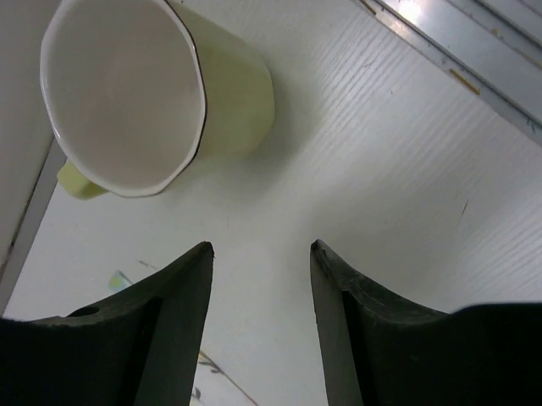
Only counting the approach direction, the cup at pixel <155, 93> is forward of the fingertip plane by 6.4cm.
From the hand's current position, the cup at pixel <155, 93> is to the left.
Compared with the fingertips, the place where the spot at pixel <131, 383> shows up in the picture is lower.
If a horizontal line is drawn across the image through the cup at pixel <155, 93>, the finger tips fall below it.
